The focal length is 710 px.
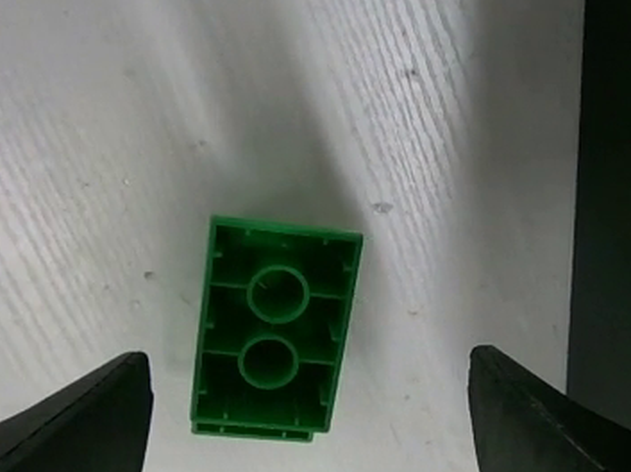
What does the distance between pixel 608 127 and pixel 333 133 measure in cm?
6.7

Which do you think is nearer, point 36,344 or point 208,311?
point 208,311

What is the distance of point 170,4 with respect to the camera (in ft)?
0.55

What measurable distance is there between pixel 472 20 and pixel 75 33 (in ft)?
0.31

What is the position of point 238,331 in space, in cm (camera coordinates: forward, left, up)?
(15.5, 1.7, -2.1)

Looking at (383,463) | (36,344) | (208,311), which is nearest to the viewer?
(208,311)

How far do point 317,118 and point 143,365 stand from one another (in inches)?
2.94

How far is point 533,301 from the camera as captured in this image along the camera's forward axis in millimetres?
201

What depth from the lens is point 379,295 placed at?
19.6 cm

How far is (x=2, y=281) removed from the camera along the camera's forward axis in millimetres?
186

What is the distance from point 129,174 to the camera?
180 mm

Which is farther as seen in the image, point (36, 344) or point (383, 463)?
point (383, 463)

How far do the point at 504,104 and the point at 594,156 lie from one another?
0.086ft

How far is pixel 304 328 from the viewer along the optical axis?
0.16m

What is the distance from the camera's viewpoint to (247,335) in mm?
154

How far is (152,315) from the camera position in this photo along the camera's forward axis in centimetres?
19.2

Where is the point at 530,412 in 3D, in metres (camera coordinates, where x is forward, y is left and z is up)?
(0.102, -0.032, -0.026)

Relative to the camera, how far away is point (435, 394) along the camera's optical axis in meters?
0.21

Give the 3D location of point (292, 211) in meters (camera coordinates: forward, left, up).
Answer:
(0.187, 0.006, 0.006)

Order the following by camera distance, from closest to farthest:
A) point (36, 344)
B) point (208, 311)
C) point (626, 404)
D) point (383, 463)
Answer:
point (208, 311), point (626, 404), point (36, 344), point (383, 463)

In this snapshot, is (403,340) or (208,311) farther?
(403,340)

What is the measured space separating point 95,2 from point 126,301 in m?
0.07

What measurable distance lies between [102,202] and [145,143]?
1.9 centimetres
